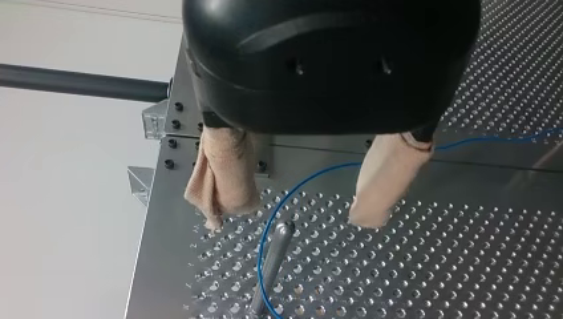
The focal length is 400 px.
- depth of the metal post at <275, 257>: 27.3 centimeters
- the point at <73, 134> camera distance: 97.4 centimeters
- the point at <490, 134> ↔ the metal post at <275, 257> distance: 43.9 centimeters
